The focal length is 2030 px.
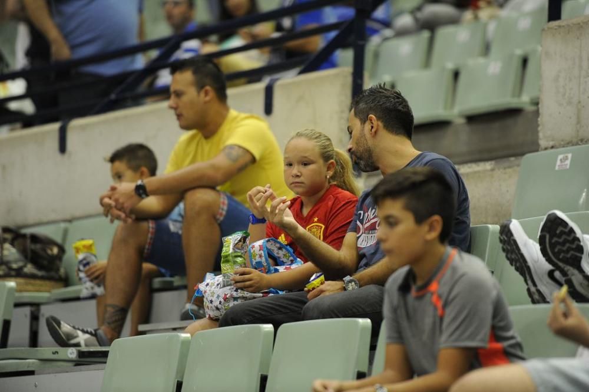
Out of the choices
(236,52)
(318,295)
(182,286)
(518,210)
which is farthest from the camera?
(236,52)

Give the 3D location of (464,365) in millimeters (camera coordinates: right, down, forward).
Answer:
(367, 367, 4387)

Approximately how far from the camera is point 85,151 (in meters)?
12.2

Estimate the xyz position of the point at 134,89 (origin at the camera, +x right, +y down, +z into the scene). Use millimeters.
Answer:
(-977, -648, 12406)

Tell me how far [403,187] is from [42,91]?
8.27 metres

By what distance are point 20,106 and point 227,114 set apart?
5.57 meters

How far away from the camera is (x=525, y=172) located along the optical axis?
26.2 feet

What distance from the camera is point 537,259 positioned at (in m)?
5.54

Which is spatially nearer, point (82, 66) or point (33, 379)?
point (33, 379)

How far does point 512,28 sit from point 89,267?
453cm

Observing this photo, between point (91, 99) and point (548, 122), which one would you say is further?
point (91, 99)

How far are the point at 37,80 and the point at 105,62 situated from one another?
452 millimetres

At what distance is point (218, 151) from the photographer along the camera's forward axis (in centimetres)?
943

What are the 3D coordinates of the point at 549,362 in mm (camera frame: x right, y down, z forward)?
(525, 343, 4180)

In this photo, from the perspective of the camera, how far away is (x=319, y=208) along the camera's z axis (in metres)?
7.21

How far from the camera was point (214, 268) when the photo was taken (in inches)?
341

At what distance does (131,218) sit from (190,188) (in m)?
0.35

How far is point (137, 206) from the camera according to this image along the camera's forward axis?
8992 mm

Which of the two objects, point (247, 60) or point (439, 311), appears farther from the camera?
point (247, 60)

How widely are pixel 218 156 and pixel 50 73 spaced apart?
4.30 metres

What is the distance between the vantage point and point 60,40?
12.8 metres

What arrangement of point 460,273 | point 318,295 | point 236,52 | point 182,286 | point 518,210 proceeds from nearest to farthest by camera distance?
point 460,273
point 318,295
point 518,210
point 182,286
point 236,52

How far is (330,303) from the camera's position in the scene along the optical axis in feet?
19.8
